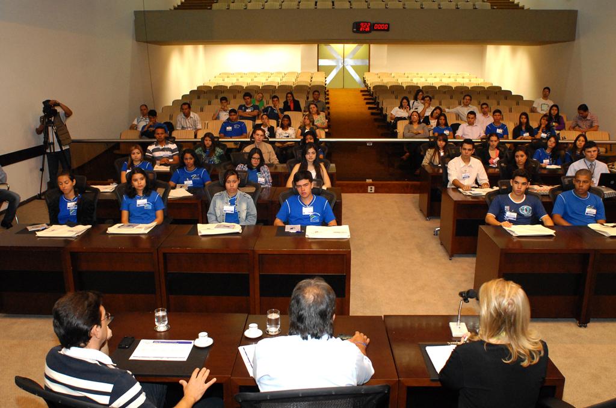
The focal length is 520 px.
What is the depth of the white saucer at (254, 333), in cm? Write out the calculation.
Opposite edges: (243, 333), (263, 334)
Actual span ≈ 10.6 cm
Apparent span = sqrt((263 - 243)^2 + (334 - 333)^2) = 20 px
Depth = focal length * actual span / apparent span = 520 * 10.6 / 20 = 275.6 cm
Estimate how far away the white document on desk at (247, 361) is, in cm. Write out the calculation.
Opposite edges: (253, 343), (251, 377)
Actual span ≈ 17.0 cm
Apparent span = sqrt((253 - 251)^2 + (377 - 343)^2) = 34 px
Depth = focal length * actual span / apparent span = 520 * 17.0 / 34 = 260.0 cm
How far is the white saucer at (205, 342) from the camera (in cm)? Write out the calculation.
Opposite edges: (194, 343), (213, 341)
Actual span ≈ 10.4 cm
Apparent span = sqrt((213 - 194)^2 + (343 - 341)^2) = 19 px
Depth = focal length * actual span / apparent span = 520 * 10.4 / 19 = 284.6 cm
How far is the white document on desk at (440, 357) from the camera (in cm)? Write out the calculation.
Opposite edges: (425, 347), (456, 346)
Actual span ≈ 15.7 cm
Apparent span = sqrt((456 - 425)^2 + (347 - 346)^2) = 31 px
Depth = focal length * actual span / apparent span = 520 * 15.7 / 31 = 263.4 cm
